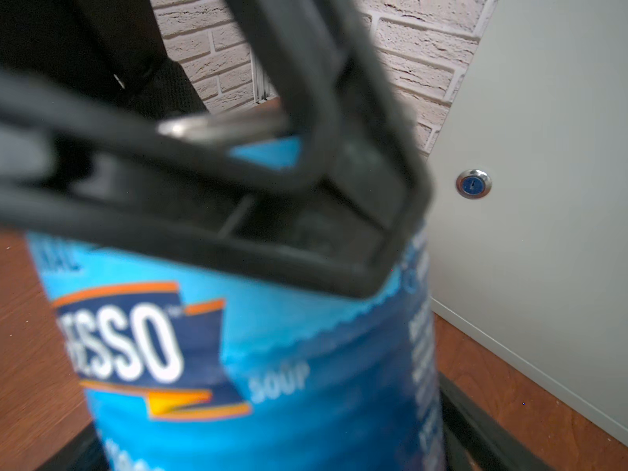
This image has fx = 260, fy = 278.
- From this vantage point, how far off is pixel <157, 404>? (Unit: centimetres) Number only.
= 4.3
- Could you estimate how far pixel <485, 144> is from the camera? (Unit: centimetres) Number only.
= 22.1
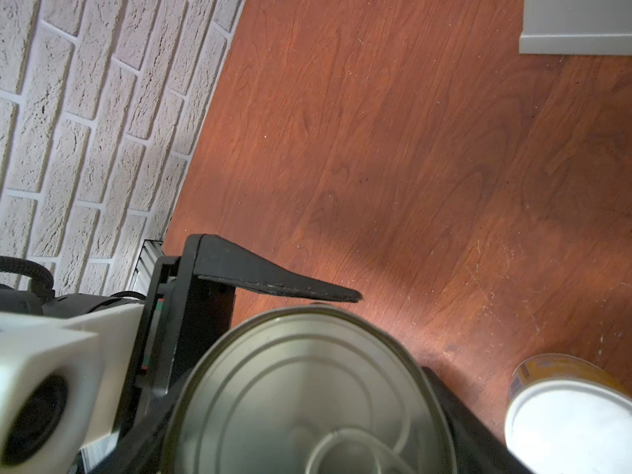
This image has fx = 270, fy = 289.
- From this vantage point, how far off is pixel <217, 110>? (Unit: centimetres) Number only.
= 50.5
- Could you estimate how far pixel <596, 86> is from the camera? (Unit: centimetres) Number only.
= 20.1
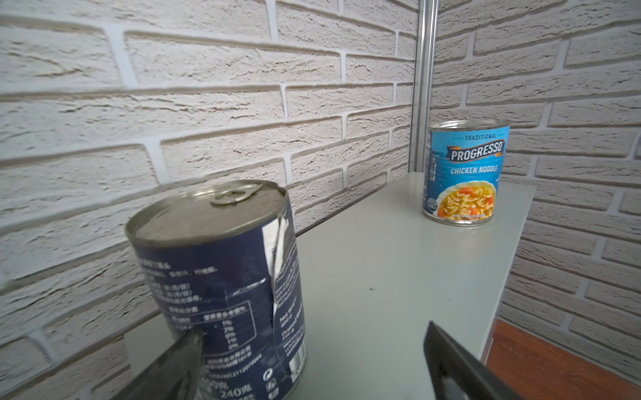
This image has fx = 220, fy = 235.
- From this vantage point, how far off is pixel <275, 354>? (Unit: centimetres) Number only.
= 11.7
- Could you estimate how far pixel <118, 61> is from the camera? (Unit: centimetres) Number only.
= 20.8
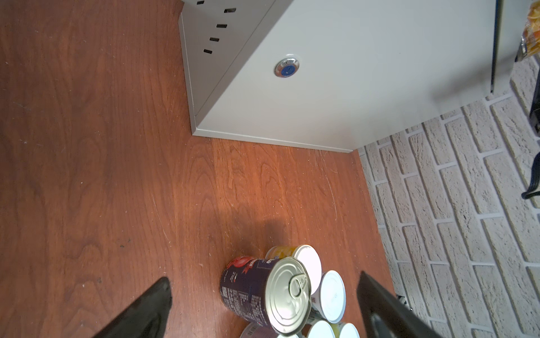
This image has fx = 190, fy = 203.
- From this vantage point, how far off is pixel <148, 162>? (Unit: centimetres) Number only.
= 25.6
- Could you estimate how far pixel <422, 280> is from the camera? (Unit: centimetres) Number only.
= 60.5
